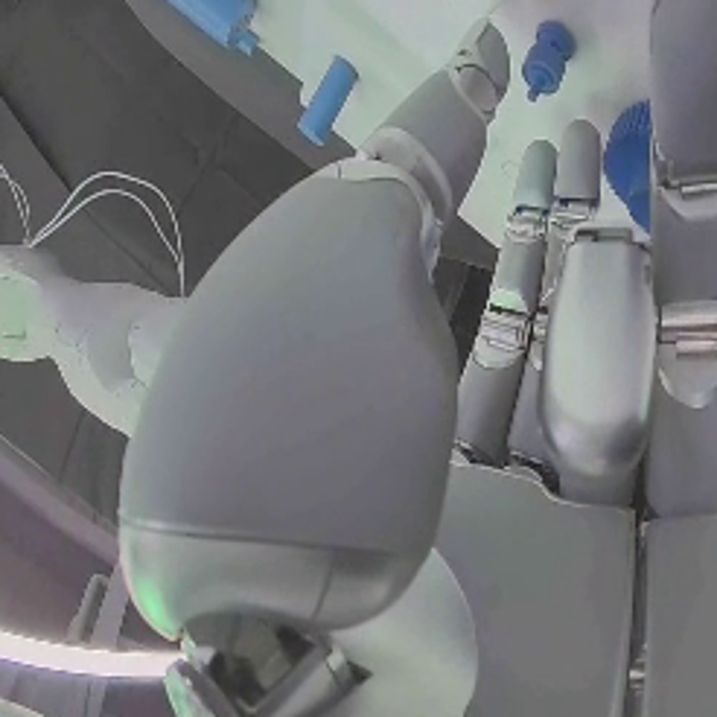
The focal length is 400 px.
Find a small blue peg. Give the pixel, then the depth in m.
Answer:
[546,56], 0.088 m

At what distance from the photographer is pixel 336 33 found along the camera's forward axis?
0.586 ft

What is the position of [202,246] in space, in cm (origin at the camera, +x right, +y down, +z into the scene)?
(-47.9, -25.1, 114.2)

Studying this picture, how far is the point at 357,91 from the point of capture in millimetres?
217

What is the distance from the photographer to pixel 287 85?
325mm

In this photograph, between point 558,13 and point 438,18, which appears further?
point 438,18

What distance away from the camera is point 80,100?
3.155ft

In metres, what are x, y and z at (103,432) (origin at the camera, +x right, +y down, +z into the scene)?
(-0.833, 0.232, 1.190)

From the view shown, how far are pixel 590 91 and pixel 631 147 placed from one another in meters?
0.022

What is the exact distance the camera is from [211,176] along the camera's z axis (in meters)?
1.111

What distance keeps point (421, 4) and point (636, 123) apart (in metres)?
0.086

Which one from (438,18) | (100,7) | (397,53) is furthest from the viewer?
(100,7)

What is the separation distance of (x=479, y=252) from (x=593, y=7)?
0.918 ft

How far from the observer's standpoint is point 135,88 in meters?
1.008

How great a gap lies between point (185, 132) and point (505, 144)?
1180 mm

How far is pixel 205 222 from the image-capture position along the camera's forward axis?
1.132m

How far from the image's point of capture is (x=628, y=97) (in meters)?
0.092

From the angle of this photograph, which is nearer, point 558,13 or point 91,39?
point 558,13
